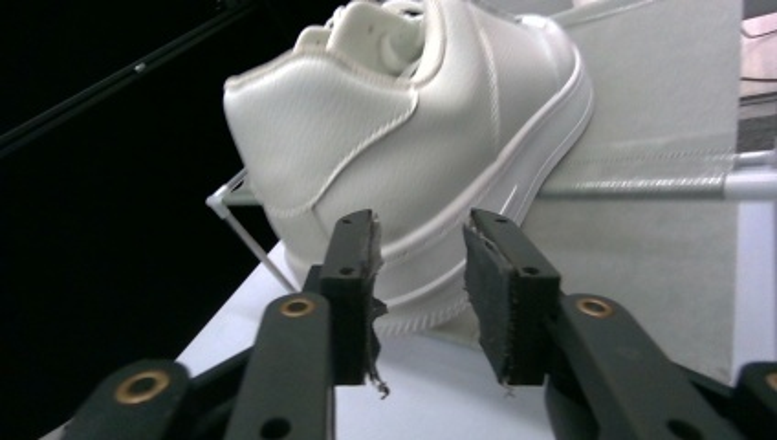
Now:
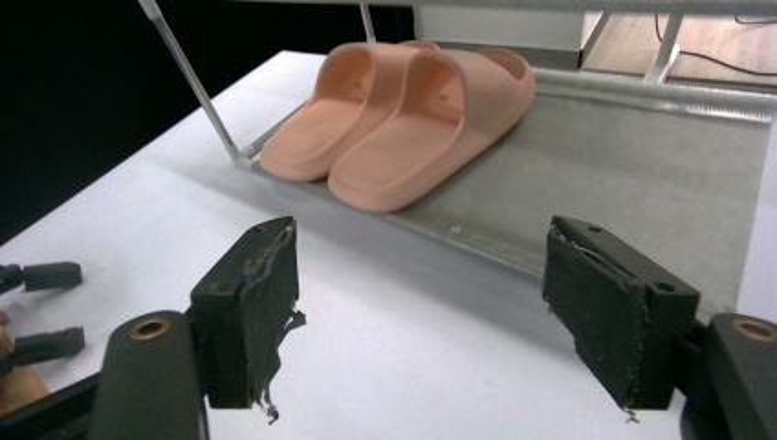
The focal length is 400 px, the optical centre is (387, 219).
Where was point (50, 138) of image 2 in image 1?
[154, 298]
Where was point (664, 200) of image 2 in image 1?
[653, 273]
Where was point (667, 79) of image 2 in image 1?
hidden
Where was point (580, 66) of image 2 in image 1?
hidden
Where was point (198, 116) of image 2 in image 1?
[265, 265]
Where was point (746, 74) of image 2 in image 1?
[773, 82]
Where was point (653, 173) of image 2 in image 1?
[640, 249]
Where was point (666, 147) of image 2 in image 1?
[648, 222]
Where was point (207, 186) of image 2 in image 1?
hidden
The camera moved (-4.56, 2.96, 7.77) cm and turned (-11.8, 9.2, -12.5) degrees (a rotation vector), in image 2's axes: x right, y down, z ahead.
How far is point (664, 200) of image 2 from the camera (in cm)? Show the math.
Same point in image 1: (653, 273)
Lens distortion: small
Without the rotation = (653, 273) rotated by (11.8, -9.2, 12.5) degrees = (558, 234)
Shift in x = 558 − 664 = -106 px
Pixels from centre = 558 − 387 = 171 px
Depth = (focal length × move right − pixels from centre × move ahead) / shift = (400 × (-4.56) − 171 × 7.77) / (-106) = (-1824 − 1328.67) / (-106) = -3152.67 / (-106) = 29.7 cm
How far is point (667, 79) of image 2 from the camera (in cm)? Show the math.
Same point in image 1: hidden, so can't triangulate
Estimated depth ≈ 145.4 cm
